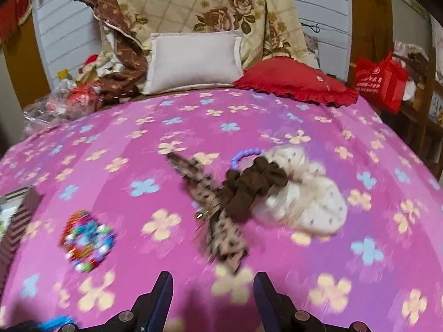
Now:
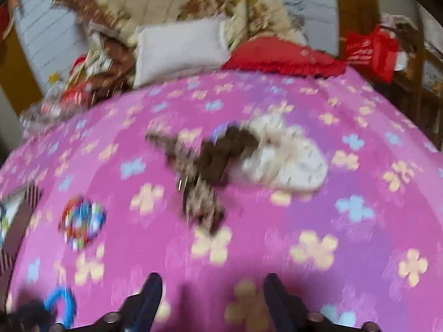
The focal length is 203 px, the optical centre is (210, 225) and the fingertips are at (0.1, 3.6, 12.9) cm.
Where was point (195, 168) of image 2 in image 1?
[218, 201]
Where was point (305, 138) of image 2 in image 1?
[326, 177]
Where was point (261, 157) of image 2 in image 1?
[286, 197]
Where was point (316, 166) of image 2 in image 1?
[336, 208]
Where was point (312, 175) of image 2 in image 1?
[333, 218]
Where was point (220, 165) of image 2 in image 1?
[246, 201]
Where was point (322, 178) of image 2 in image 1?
[342, 222]
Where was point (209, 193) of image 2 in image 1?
[235, 232]
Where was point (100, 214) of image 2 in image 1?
[109, 236]
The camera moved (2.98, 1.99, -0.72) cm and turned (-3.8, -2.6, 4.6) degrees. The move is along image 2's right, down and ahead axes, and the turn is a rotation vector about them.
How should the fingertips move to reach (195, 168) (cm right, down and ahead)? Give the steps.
Match in image 1: (218, 201)
Lens distortion: small
With the camera's turn undone = (218, 201) rotated by (3.8, 2.6, -4.6) degrees = (225, 186)
Disparity in x = 225 - 195 = 30 px
Pixels from centre = 225 - 210 = 15 px
Depth = (focal length * move right - pixels from centre * move ahead) / disparity = (203 * 2.98 - 15 * (-0.72)) / 30 = (604.94 - (-10.8)) / 30 = 615.74 / 30 = 20.5 cm
Right of the camera = (x - centre x) * depth / focal length = (195 - 210) * 20.5 / 203 = -1.5 cm
Down from the camera = (y - centre y) * depth / focal length = (168 - 225) * 20.5 / 203 = -5.8 cm
From the fingertips = (right, down, depth) - fingertips = (-1.5, -5.8, 20.5) - (0.1, 3.6, 12.9) = (-1.6, -9.4, 7.6) cm
Is that point where the fingertips would close? no
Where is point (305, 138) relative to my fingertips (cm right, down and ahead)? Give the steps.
Match in image 1: (326, 177)
Lens distortion: too large to triangulate
Depth by eye ~ 19.7 cm
Right of the camera ~ 10.8 cm
Down from the camera ~ -9.9 cm
From the fingertips = (right, down, depth) - fingertips = (10.8, -9.9, 19.7) - (0.1, 3.6, 12.9) = (10.7, -13.5, 6.8) cm
Is that point where the fingertips would close? no
